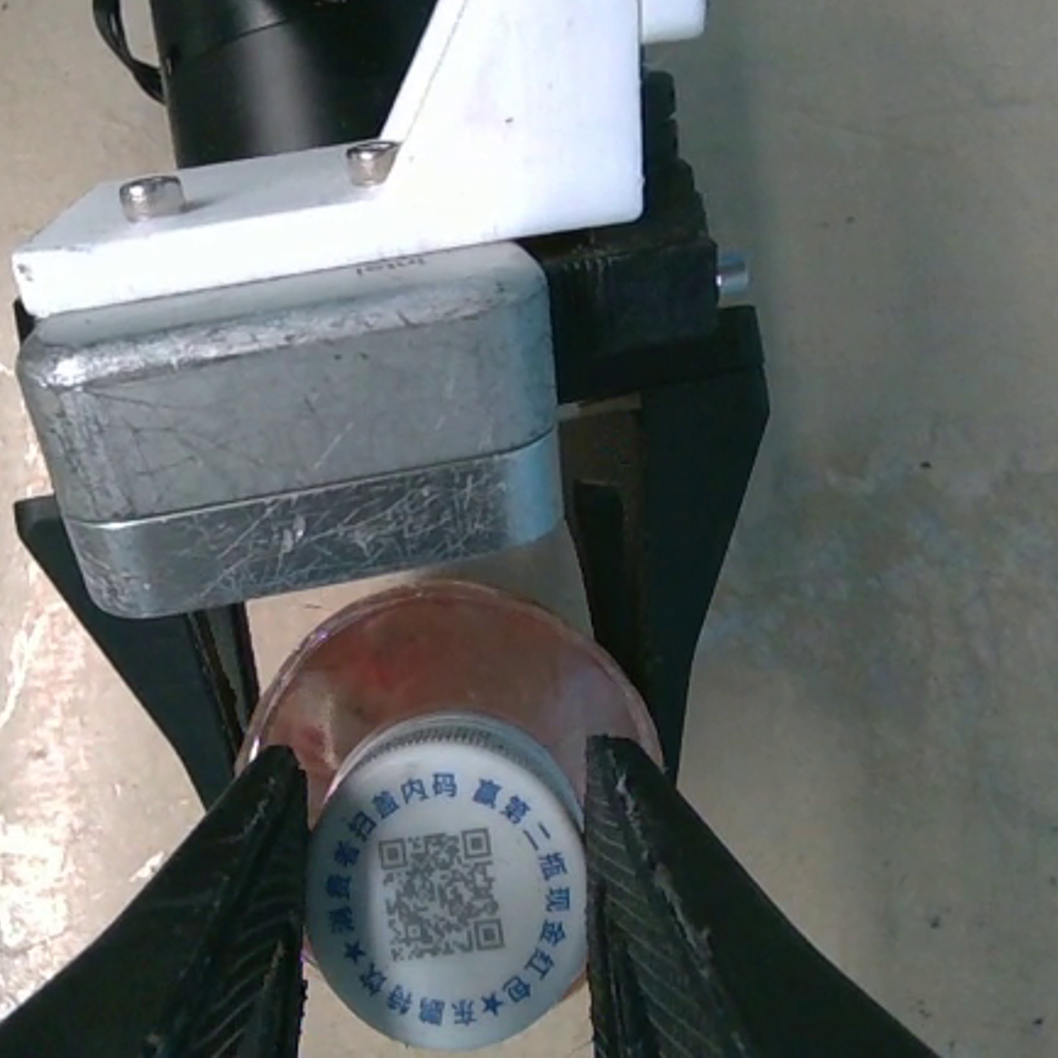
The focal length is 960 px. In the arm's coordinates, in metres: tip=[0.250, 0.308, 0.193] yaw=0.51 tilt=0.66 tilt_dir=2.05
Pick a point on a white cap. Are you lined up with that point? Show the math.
White cap: at (448, 861)
Spot straight below the gripper: (449, 792)
Offset right in the image: about -0.001 m
Offset up in the image: about -0.005 m
Image right, in the arm's axes = (cos(yaw), sin(yaw)) = (cos(0.51), sin(0.51)) = (0.873, 0.488)
Image up, in the arm's axes = (-sin(yaw), cos(yaw)) = (-0.488, 0.873)
Move = offset right * image right + offset up * image up = -0.001 * (0.873, 0.488) + (-0.005) * (-0.488, 0.873) = (0.002, -0.005) m
Target = tip + move = (0.250, 0.308) + (0.002, -0.005) = (0.252, 0.303) m
Length of the move = sqrt(0.002^2 + (-0.005)^2) = 0.005 m
Lined up (within 0.02 m)? 0.005 < 0.02, so yes
